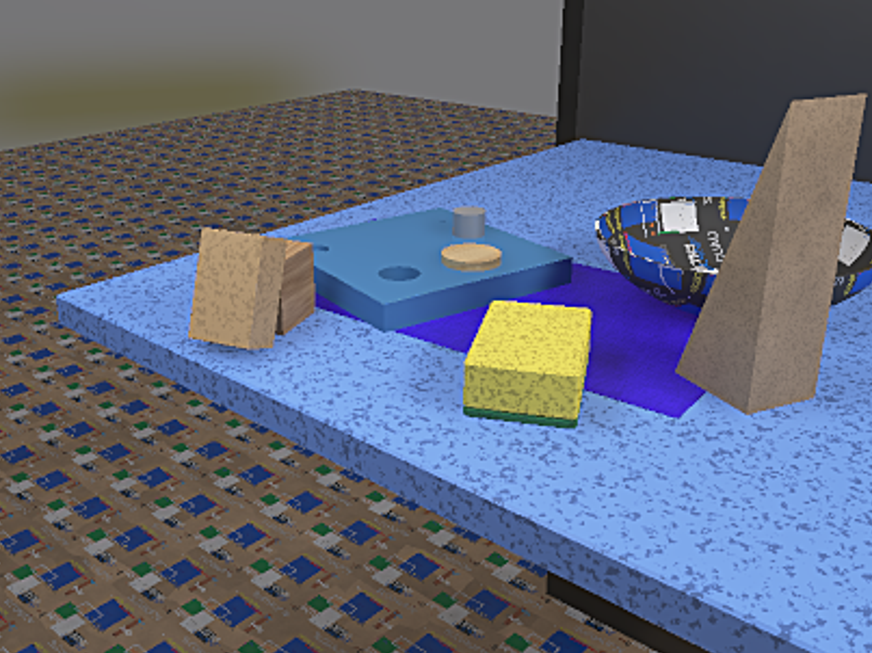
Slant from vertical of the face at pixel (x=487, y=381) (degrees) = 0°
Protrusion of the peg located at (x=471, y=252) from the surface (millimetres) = 8 mm
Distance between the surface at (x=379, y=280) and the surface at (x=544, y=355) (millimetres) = 208 mm
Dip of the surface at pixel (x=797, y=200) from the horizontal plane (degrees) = 90°
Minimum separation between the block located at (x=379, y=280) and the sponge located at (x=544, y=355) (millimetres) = 68 mm
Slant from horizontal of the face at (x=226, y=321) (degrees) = 70°
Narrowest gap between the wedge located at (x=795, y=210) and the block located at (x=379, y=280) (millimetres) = 171 mm
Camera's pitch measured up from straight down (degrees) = 67°
